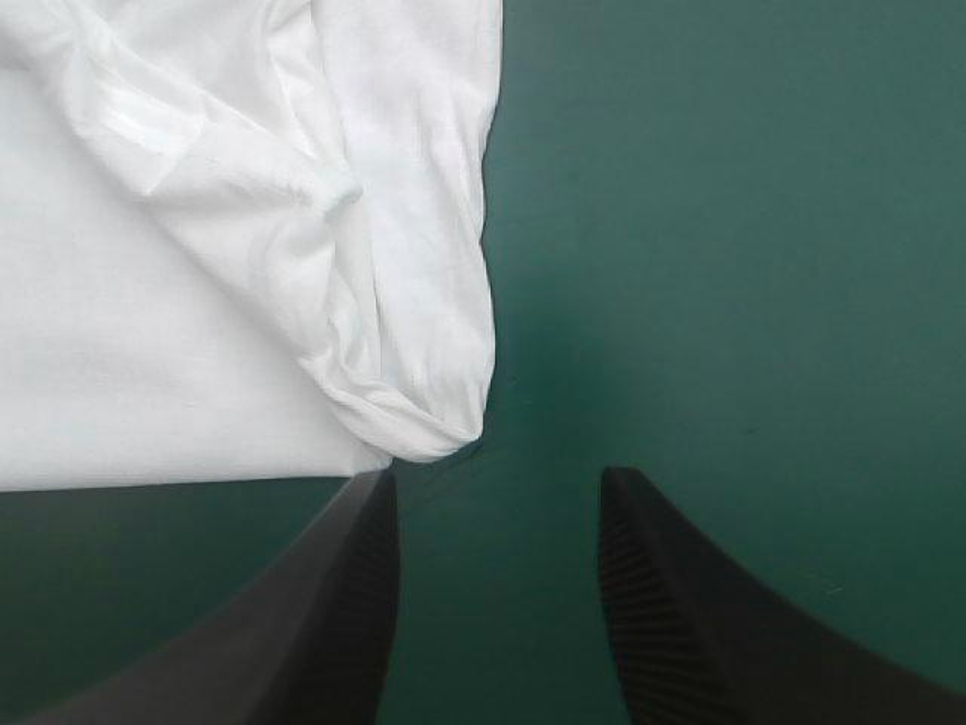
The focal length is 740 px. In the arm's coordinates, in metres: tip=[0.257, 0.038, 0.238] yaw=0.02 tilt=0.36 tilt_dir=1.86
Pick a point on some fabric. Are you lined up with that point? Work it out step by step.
Fabric: at (246, 290)
Where the gripper would land: (524, 408)
Gap right in the picture ≈ -0.106 m
Gap up in the picture ≈ 0.042 m
Picture right, in the arm's axes = (cos(yaw), sin(yaw)) = (cos(0.02), sin(0.02)) = (1.000, 0.020)
Picture up, in the arm's axes = (-sin(yaw), cos(yaw)) = (-0.020, 1.000)
Move = gap right × picture right + gap up × picture up = -0.106 × (1.000, 0.020) + 0.042 × (-0.020, 1.000) = (-0.107, 0.040) m
Goal = tip + move = (0.257, 0.038) + (-0.107, 0.040) = (0.150, 0.078) m
Distance to move = √((-0.107)² + 0.040²) = 0.114 m
Lined up (within 0.02 m)? 0.114 ≥ 0.02, so no
